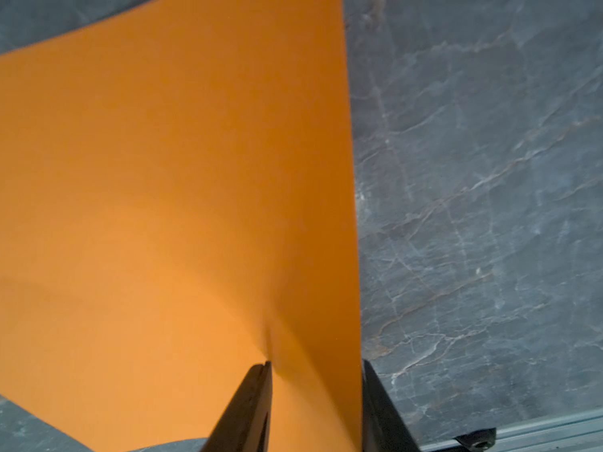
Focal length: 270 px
Straight-line range from the fingertips to the top orange sheet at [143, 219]: 78 millimeters.
